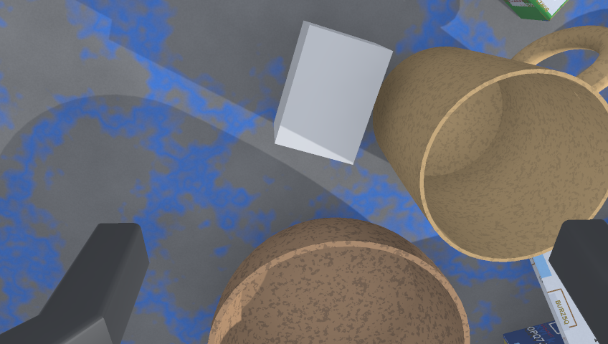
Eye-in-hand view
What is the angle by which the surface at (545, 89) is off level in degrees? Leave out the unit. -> 89
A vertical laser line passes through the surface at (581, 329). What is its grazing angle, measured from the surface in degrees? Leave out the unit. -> 49
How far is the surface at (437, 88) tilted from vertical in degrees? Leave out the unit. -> 0
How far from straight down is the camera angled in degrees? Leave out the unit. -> 20
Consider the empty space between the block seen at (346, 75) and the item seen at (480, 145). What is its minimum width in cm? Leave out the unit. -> 0.9
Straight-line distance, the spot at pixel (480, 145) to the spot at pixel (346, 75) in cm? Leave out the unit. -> 10.1
